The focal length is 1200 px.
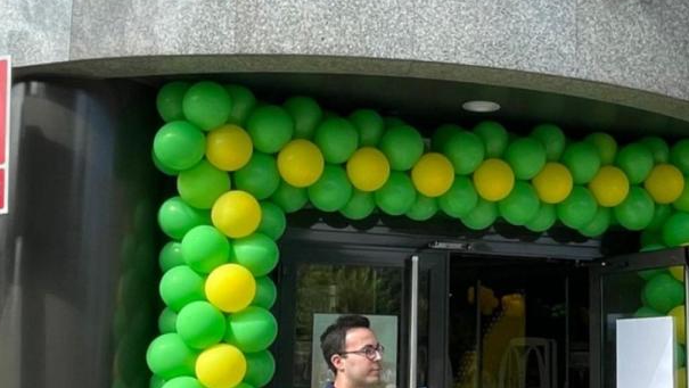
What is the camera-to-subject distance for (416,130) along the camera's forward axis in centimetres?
707

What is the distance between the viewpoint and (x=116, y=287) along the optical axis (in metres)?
6.47

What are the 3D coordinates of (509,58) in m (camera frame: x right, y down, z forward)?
(0.86, -0.71, 6.21)

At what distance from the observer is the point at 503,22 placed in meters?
6.23

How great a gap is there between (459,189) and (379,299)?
3.08ft

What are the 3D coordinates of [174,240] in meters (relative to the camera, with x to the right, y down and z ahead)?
(-0.91, 0.25, 6.58)

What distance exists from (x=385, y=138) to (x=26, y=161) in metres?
1.95

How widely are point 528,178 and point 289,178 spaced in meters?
1.55

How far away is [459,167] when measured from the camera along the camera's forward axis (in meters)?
7.04

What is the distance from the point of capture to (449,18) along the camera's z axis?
616 centimetres

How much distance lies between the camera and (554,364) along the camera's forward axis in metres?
9.30

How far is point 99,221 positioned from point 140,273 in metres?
0.37

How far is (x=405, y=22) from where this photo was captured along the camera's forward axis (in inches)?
241

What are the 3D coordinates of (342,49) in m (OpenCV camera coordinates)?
(-0.01, -0.73, 6.04)

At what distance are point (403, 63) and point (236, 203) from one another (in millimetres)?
1133

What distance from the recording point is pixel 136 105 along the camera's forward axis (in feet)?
21.9

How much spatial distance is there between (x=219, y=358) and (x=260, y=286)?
0.51 meters

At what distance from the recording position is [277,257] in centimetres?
652
